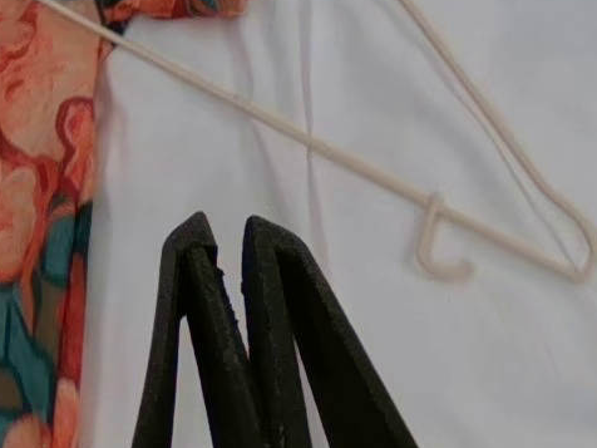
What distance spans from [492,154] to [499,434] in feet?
0.394

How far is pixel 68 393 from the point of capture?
0.323 meters

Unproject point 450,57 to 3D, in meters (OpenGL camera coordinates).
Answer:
(0.066, 0.075, -0.382)

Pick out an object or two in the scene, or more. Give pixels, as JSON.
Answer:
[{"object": "hanger", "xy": [374, 85]}]

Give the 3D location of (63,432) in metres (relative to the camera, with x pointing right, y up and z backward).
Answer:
(-0.098, -0.086, -0.318)

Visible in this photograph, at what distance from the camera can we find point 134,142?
38.0 cm

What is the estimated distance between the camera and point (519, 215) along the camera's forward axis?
0.357 meters

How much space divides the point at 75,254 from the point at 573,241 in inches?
8.32

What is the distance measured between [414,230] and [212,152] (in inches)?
3.86

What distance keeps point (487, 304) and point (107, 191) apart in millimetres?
176

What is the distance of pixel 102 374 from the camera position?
13.36 inches

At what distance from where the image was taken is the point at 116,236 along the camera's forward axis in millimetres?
364

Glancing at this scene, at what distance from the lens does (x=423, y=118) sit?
0.375 m

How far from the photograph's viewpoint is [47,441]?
32.0 cm

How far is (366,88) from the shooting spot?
1.254ft
